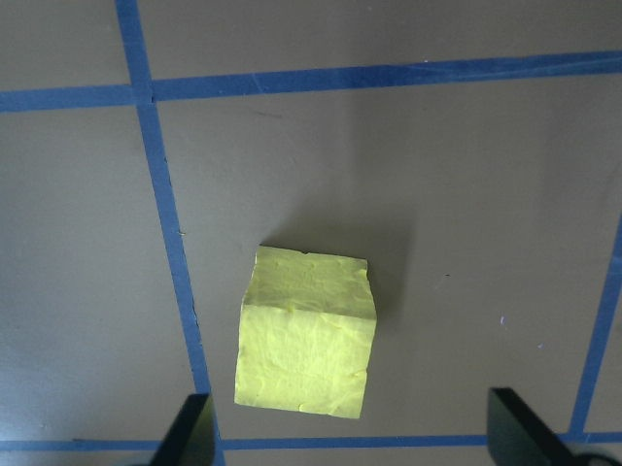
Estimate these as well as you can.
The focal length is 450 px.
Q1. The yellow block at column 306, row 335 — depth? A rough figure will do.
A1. 20 cm

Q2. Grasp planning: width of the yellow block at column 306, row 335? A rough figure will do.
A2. 6 cm

